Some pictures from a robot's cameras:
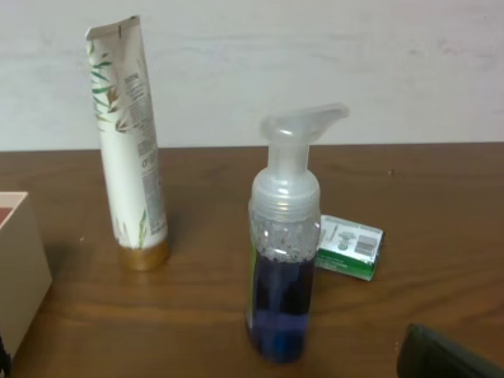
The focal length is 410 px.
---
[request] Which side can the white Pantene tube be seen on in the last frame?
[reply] left
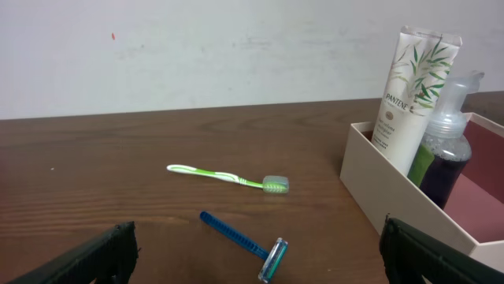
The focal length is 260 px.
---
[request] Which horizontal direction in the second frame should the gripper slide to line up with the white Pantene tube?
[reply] right
